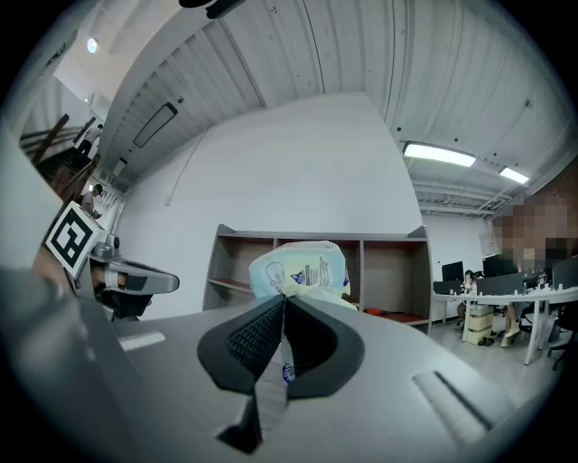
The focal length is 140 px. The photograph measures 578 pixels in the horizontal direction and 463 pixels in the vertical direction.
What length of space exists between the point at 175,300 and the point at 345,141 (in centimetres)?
154.3

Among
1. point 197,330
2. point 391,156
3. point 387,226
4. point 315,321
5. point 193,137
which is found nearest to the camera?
point 197,330

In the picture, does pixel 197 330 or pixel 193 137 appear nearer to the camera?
pixel 197 330

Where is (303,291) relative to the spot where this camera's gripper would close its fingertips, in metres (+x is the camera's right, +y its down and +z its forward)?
(0.019, -0.001, 0.004)

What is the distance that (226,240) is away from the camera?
643 mm

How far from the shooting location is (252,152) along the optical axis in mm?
939

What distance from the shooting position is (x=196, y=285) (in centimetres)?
69.9

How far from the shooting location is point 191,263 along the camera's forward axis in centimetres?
75.8

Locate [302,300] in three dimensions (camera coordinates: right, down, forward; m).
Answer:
(0.010, 0.054, 0.098)

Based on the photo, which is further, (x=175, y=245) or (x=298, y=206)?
(x=175, y=245)

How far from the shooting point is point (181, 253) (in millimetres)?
815

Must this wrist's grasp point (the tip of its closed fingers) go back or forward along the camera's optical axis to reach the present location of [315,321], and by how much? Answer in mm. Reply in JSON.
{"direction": "back", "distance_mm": 32}

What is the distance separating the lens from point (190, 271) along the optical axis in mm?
743

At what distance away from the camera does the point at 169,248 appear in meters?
0.876

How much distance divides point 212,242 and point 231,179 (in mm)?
461

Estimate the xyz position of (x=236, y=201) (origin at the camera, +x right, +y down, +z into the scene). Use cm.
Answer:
(-33.3, -18.4, 81.1)

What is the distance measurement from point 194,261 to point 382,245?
1.011 metres

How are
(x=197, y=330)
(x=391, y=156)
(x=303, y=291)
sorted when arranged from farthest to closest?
(x=391, y=156) → (x=303, y=291) → (x=197, y=330)

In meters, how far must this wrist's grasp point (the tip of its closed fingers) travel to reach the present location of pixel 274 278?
0.019

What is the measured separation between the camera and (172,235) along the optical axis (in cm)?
91.0

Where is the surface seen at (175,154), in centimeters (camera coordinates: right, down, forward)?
(-172.1, -115.8, 154.4)

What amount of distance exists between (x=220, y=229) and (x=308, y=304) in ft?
2.058

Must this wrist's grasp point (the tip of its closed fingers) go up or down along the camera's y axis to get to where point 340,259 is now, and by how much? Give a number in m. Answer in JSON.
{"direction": "up", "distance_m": 0.026}

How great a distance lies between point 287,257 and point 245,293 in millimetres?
585

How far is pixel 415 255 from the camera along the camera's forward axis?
41.9 centimetres

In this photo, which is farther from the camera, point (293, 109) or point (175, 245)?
point (293, 109)
